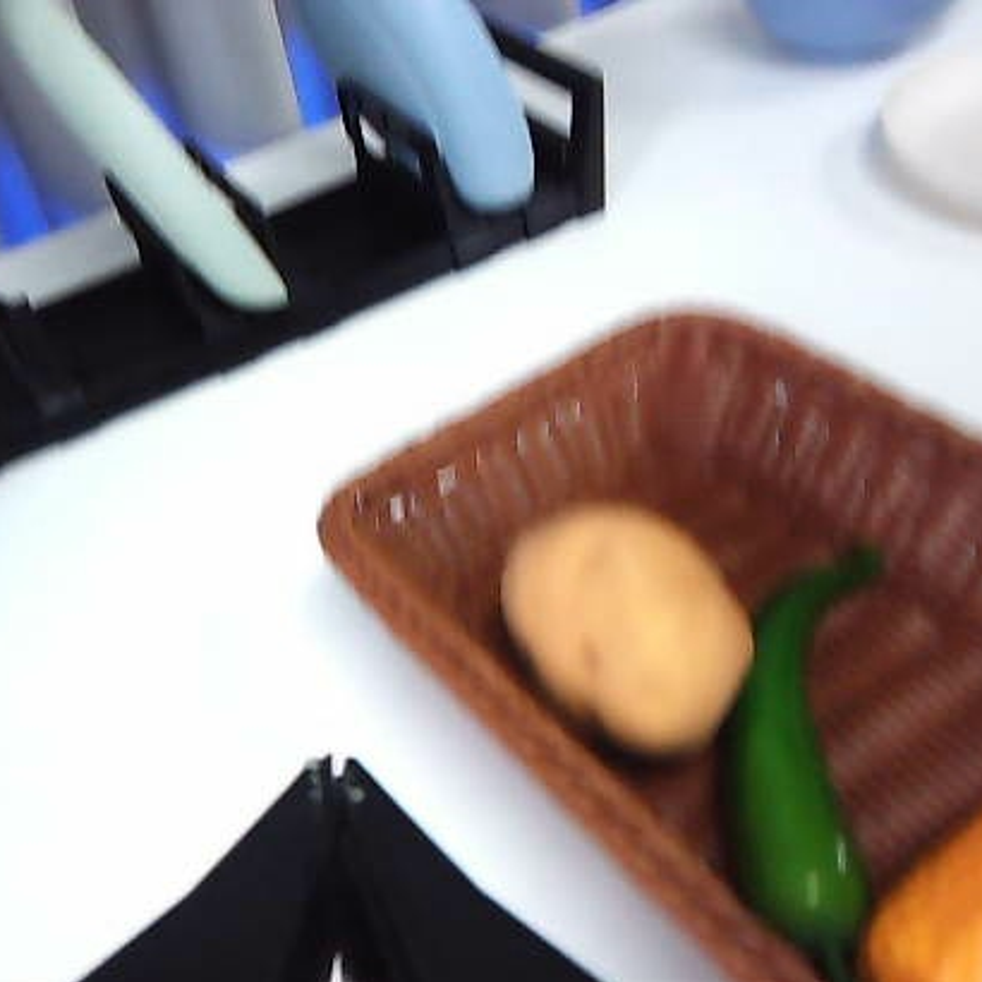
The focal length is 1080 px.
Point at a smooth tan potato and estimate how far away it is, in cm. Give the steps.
Pixel: (633, 628)
Opposite edges: (533, 528), (723, 718)
Size in the image = sqrt((723 - 533)^2 + (718 - 528)^2) = 269 px
Actual size ≈ 8.2 cm
Depth = focal length * actual size / size in the image = 1080 * 8.2 / 269 = 32.9 cm
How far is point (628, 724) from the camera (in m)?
0.32
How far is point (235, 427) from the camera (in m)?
0.54
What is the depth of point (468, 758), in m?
0.38
